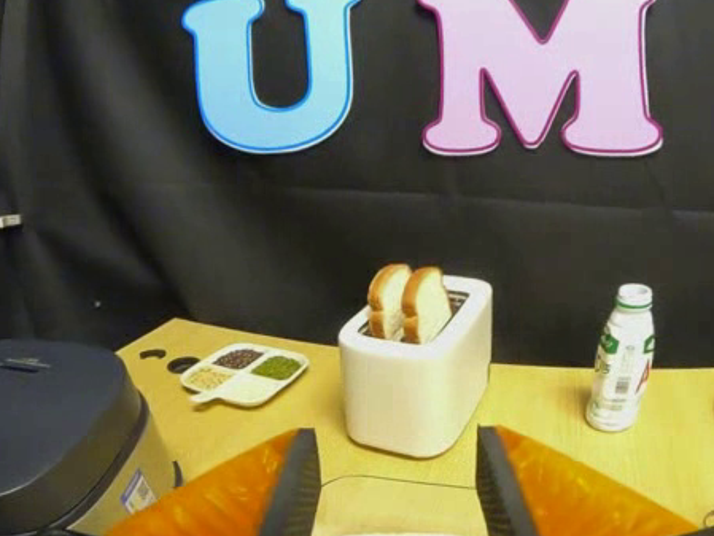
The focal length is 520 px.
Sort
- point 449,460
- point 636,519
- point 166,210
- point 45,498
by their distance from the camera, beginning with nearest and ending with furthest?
1. point 636,519
2. point 45,498
3. point 449,460
4. point 166,210

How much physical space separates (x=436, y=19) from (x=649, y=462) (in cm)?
75.5

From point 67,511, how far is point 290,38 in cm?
78.0

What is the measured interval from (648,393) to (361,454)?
1.305 ft

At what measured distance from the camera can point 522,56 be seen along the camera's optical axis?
2.217 ft

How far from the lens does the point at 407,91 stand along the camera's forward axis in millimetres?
741

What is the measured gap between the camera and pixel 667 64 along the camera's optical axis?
2.003 ft

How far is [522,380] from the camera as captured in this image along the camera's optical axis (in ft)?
2.27

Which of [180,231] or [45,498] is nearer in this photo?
[45,498]

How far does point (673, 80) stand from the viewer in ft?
2.02

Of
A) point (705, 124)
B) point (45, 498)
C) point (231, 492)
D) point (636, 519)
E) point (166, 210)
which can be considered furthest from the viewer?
point (166, 210)

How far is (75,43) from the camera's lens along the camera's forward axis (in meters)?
0.74

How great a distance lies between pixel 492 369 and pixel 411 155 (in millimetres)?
397

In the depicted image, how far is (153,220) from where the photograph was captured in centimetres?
85.7

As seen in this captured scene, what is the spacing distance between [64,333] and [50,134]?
45.8 centimetres

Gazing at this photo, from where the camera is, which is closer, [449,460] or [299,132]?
[449,460]

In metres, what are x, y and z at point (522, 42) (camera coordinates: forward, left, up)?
(0.667, -0.248, 0.383)

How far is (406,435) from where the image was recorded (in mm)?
533

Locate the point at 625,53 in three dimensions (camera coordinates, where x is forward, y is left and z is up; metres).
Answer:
(0.626, -0.405, 0.360)

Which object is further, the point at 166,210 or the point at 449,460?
the point at 166,210

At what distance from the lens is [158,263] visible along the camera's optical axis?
89.8cm

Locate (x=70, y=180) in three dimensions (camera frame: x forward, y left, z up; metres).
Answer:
(0.847, 0.549, 0.170)

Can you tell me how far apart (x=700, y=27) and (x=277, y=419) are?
0.90 metres
